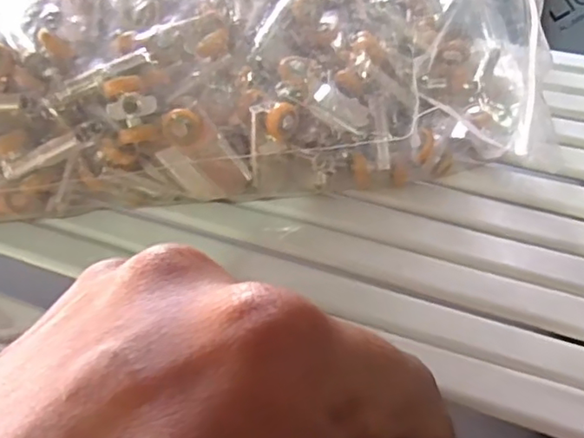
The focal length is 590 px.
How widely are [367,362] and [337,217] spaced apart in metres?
0.113

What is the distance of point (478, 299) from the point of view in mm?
190

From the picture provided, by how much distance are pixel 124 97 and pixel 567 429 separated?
16.8 cm

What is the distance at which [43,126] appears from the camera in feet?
0.675

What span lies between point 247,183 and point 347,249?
0.144 feet

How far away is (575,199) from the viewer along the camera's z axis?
21.4cm

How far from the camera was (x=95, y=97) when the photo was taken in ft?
0.655

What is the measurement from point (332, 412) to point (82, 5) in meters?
0.174

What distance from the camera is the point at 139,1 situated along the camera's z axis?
209mm

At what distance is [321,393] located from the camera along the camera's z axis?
102 millimetres

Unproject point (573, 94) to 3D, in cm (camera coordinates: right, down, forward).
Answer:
(12.9, -5.6, 26.0)

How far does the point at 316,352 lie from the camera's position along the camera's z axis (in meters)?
0.102

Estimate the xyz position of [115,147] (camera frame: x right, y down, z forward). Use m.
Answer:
(-0.058, -0.023, 0.207)

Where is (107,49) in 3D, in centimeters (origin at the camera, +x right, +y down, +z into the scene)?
(-6.0, -5.6, 20.4)

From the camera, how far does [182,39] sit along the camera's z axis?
0.199 metres

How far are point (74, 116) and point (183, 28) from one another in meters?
0.046

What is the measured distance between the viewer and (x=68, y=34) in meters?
0.211
